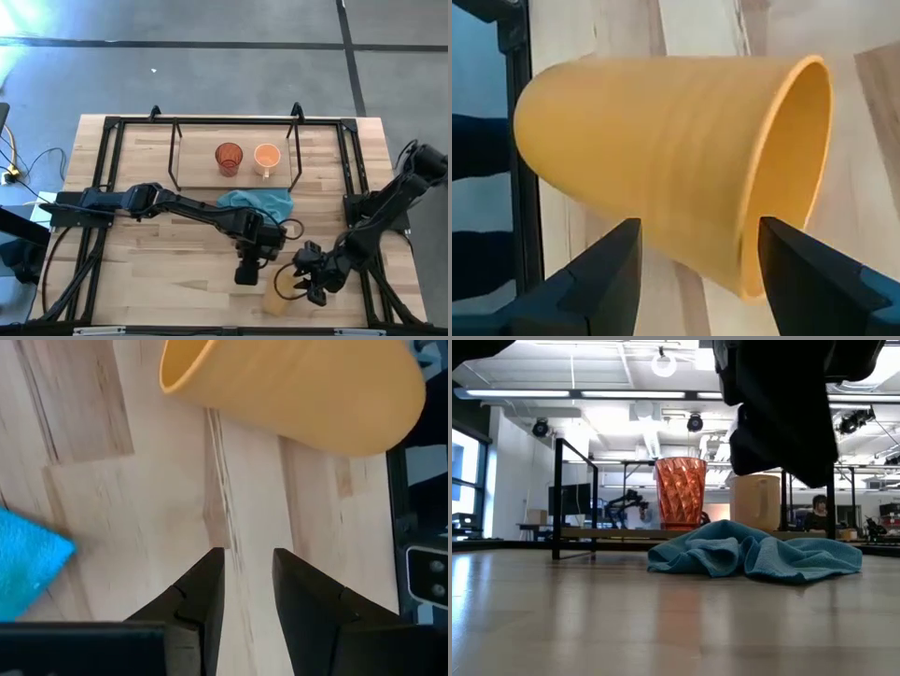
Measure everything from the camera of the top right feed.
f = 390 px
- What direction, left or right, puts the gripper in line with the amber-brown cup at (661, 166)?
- Left
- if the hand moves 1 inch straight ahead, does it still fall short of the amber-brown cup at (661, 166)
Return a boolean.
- False
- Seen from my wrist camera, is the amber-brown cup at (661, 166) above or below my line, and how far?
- Up: 0.6 inches
